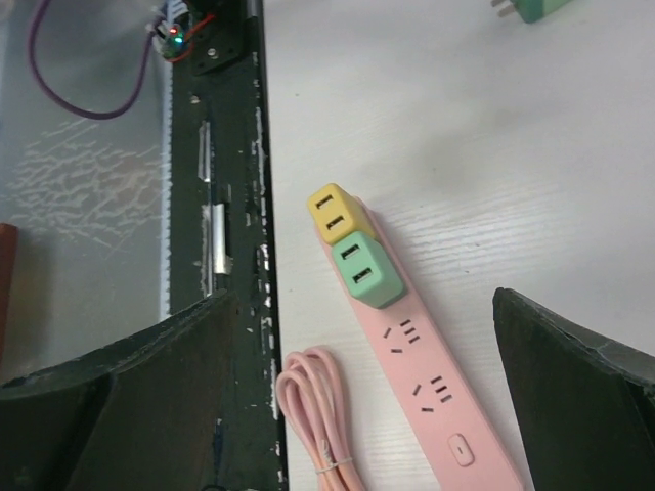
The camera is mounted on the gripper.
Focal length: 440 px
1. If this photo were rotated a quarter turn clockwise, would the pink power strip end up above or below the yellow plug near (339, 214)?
below
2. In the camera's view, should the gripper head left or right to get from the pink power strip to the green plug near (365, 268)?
left
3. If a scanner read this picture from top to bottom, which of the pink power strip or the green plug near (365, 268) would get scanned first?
the green plug
